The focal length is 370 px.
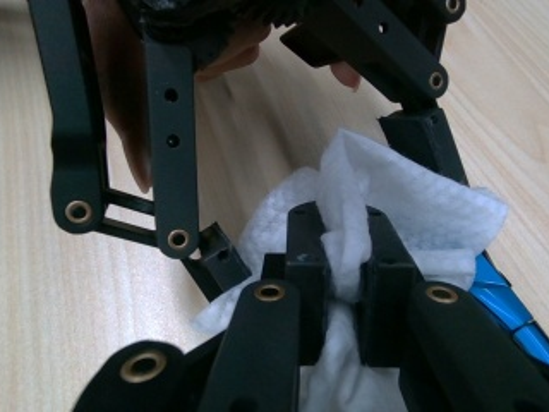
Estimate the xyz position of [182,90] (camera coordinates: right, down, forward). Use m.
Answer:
(-0.020, -0.026, 0.084)

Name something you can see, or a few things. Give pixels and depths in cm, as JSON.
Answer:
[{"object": "wipe", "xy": [412, 201], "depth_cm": 9.1}]

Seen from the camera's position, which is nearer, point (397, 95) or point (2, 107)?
point (397, 95)

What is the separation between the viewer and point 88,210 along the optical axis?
8.3 centimetres

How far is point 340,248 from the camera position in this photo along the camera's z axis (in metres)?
0.075

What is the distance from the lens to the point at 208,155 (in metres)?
0.160

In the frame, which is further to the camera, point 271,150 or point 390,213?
point 271,150

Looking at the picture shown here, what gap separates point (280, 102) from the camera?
0.573ft

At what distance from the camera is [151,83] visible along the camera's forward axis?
83mm

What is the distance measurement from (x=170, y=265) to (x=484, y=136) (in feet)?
0.476

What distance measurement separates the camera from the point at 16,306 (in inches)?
5.14

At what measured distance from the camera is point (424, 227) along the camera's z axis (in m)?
0.092

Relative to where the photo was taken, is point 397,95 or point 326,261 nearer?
point 326,261

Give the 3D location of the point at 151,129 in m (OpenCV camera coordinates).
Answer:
(-0.027, -0.017, 0.084)

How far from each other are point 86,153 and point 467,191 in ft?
0.289

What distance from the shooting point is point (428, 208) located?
9.1cm

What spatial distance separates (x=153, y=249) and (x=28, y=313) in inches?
1.76

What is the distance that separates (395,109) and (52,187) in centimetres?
14.4
